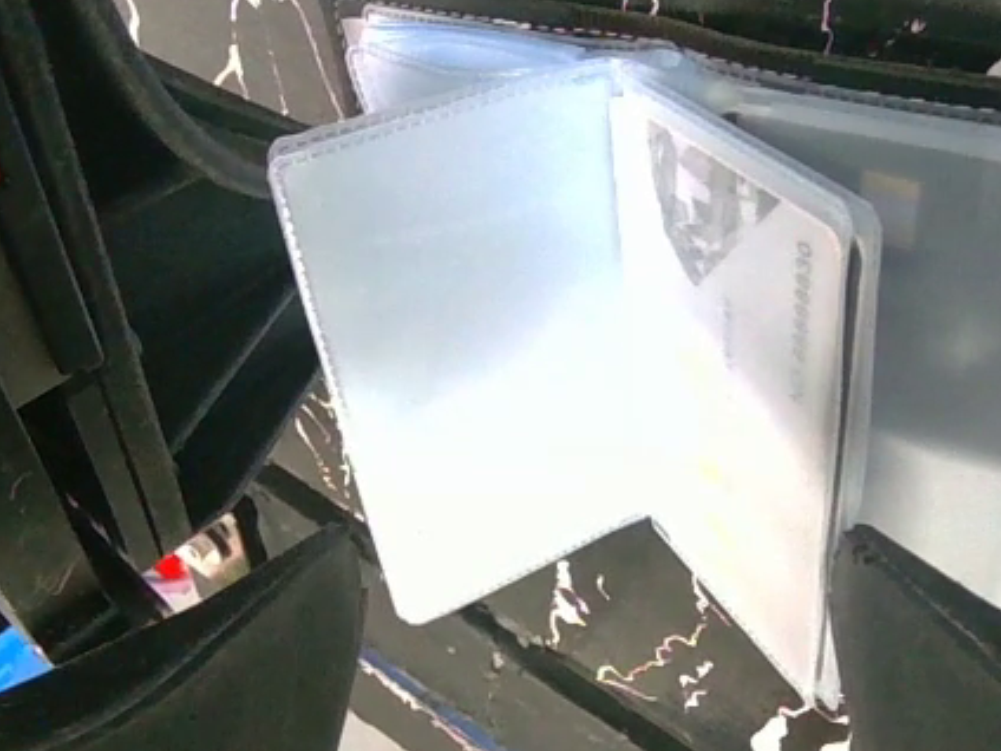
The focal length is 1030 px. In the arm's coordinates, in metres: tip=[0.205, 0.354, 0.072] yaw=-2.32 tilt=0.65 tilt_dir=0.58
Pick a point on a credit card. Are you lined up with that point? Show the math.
Credit card: at (761, 364)
Spot straight below the gripper: (687, 396)
Gap right in the image: about 0.015 m
Gap up in the image: about 0.016 m
Image right, in the arm's axes = (cos(yaw), sin(yaw)) = (cos(-2.32), sin(-2.32)) = (-0.681, -0.732)
Image up, in the arm's axes = (-sin(yaw), cos(yaw)) = (0.732, -0.681)
Move = gap right * image right + gap up * image up = 0.015 * (-0.681, -0.732) + 0.016 * (0.732, -0.681) = (0.001, -0.022) m
New position = tip + move = (0.205, 0.354) + (0.001, -0.022) = (0.206, 0.332) m
Distance to move = sqrt(0.001^2 + (-0.022)^2) = 0.022 m
Lined up (within 0.02 m)? 0.022 >= 0.02, so no
